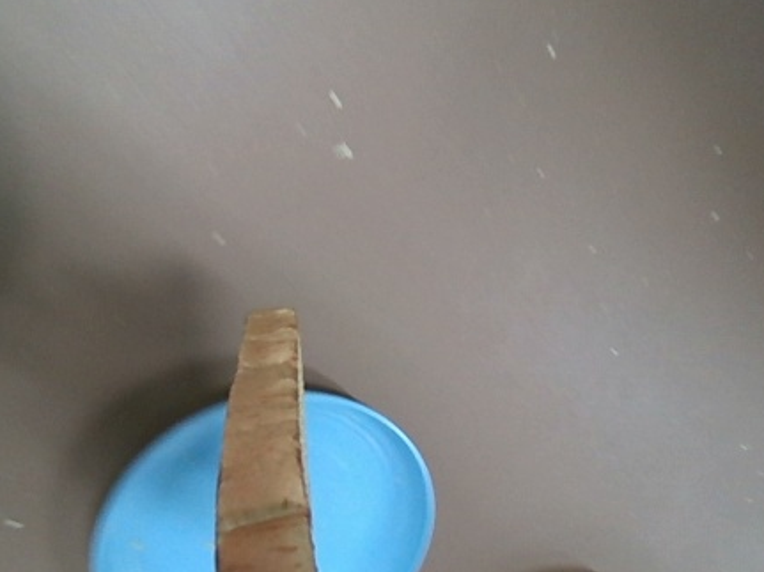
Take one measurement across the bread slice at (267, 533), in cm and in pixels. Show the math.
True size: about 1.7 cm
Endpoints: (218, 533), (309, 533)
Size in pixels = 309 - 218 = 91 px
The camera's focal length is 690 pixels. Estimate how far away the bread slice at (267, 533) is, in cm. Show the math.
Distance = focal length * true size / size in pixels = 690 * 1.7 / 91 = 12.9 cm
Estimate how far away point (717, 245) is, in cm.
44.2
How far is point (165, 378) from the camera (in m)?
0.37
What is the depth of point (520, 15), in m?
0.35
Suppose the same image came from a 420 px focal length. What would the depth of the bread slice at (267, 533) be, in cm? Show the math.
Distance = focal length * true size / size in pixels = 420 * 1.7 / 91 = 7.8 cm
